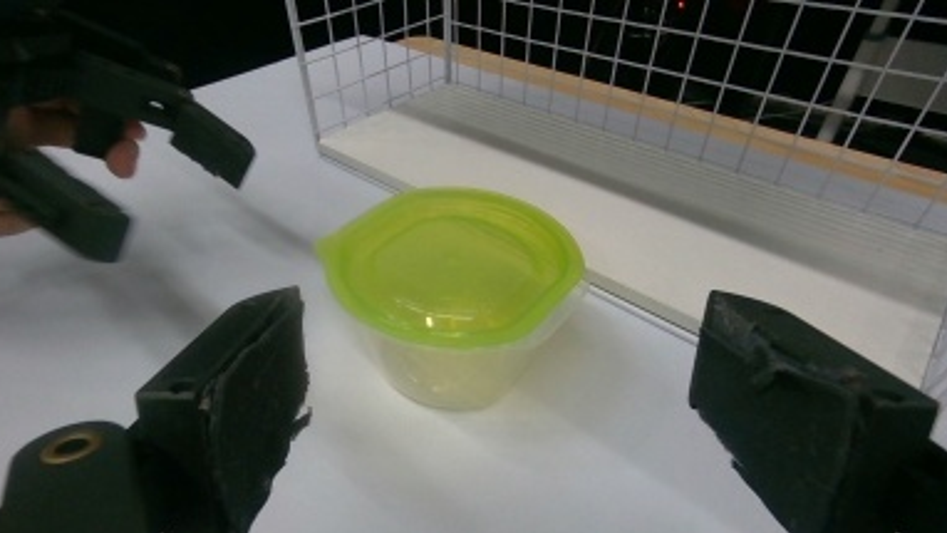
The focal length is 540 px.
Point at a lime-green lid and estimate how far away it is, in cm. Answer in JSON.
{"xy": [454, 266], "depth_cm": 23.6}
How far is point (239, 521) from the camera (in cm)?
7.1
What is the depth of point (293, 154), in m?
0.431
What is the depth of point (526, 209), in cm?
25.0
